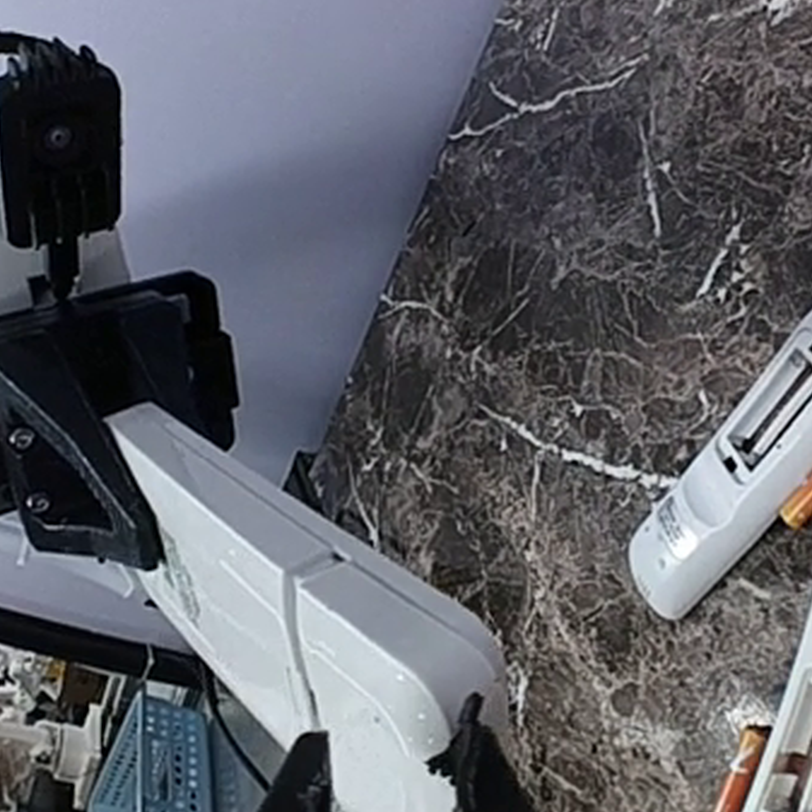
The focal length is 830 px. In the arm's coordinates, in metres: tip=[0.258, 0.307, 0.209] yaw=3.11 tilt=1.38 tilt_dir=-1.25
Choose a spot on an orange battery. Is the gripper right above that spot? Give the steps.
Orange battery: at (752, 740)
Where the gripper would land: (464, 770)
Error right in the picture: about -0.089 m, ignoring height (the point only appears right of the landing spot because of the viewpoint)
Error up in the picture: about 0.037 m
Picture right, in the arm's axes = (cos(yaw), sin(yaw)) = (cos(3.11), sin(3.11)) = (-1.000, 0.032)
Picture up, in the arm's axes = (-sin(yaw), cos(yaw)) = (-0.032, -1.000)
Move = error right * picture right + error up * picture up = -0.089 * (-1.000, 0.032) + 0.037 * (-0.032, -1.000) = (0.088, -0.040) m
Goal = tip + move = (0.258, 0.307) + (0.088, -0.040) = (0.346, 0.267) m
Length of the move = sqrt(0.088^2 + (-0.040)^2) = 0.097 m
Lined up (within 0.02 m)? 0.097 >= 0.02, so no
